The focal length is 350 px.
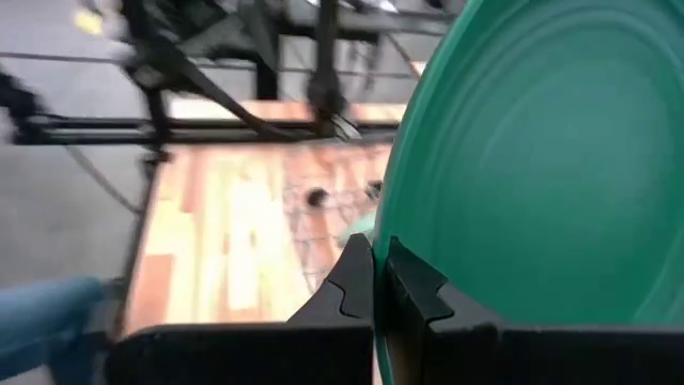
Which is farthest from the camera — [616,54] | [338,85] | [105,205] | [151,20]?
[105,205]

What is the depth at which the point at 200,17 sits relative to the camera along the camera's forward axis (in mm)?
398

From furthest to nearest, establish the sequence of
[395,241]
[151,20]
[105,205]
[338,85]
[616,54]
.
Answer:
[105,205]
[338,85]
[151,20]
[616,54]
[395,241]

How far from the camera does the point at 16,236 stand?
4.654 feet

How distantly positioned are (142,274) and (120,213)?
126.8 centimetres

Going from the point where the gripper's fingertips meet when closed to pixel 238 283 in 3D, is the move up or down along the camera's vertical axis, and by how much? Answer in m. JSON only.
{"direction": "down", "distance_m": 0.125}

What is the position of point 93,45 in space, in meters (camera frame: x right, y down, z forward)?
(-1.848, -1.089, 2.508)

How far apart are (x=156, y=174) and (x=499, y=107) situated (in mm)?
724

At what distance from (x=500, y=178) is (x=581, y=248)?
0.201 feet

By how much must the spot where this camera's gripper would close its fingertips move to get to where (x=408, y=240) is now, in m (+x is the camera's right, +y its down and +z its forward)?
(0.011, -0.002, 0.014)

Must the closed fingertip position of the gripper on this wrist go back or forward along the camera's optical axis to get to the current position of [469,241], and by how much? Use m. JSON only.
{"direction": "forward", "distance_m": 0.030}

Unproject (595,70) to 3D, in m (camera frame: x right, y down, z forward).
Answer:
(0.102, -0.051, 0.141)

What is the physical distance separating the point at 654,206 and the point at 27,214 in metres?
2.044

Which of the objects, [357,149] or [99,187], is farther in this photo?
[99,187]

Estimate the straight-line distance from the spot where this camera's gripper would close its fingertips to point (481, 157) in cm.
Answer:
5.9

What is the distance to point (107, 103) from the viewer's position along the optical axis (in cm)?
207.9

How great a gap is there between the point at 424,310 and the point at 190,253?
1.947 ft

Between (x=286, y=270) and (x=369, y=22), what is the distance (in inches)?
32.71

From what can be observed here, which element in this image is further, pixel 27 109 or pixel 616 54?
pixel 27 109

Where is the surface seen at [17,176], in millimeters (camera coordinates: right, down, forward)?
(-1572, -84, 1643)

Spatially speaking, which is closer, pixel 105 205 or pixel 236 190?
pixel 236 190

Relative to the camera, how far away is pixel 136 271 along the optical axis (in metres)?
0.544

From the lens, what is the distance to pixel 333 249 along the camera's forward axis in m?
0.642

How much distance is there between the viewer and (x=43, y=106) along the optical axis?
68.4cm

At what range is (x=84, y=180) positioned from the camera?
1.695 metres

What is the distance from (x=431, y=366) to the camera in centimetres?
6.0

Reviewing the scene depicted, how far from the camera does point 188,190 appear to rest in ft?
2.253
